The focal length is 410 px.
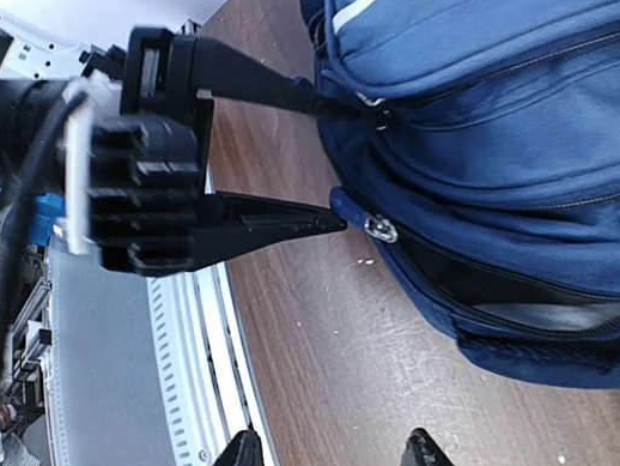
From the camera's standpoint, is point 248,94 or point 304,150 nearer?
point 248,94

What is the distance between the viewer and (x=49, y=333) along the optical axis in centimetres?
63.4

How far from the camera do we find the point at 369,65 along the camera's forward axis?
0.490ft

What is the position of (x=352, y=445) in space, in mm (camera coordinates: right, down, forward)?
(26, 135, 234)

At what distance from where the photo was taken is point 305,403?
0.870 ft

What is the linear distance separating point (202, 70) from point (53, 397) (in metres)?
0.703

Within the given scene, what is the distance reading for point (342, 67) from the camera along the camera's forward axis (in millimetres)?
160

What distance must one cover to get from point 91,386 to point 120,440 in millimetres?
113

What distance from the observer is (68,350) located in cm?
56.5

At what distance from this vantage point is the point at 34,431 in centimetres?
66.3

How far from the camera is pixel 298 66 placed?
1.194 feet

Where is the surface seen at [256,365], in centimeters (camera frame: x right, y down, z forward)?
(-4.2, 10.3, 30.2)

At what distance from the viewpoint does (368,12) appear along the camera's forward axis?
0.147 metres

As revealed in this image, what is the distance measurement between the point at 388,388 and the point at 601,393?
12.4cm

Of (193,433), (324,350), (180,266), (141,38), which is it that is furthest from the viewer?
(193,433)

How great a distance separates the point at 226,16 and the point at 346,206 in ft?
1.475

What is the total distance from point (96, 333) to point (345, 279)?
0.409m

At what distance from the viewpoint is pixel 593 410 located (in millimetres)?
154

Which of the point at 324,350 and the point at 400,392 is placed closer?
the point at 400,392

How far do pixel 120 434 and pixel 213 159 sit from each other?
0.338 metres

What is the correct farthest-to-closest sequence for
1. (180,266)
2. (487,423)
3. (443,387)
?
1. (443,387)
2. (487,423)
3. (180,266)

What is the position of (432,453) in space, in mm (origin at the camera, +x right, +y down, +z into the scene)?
(26, 47, 75)

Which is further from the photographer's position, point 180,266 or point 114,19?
point 114,19
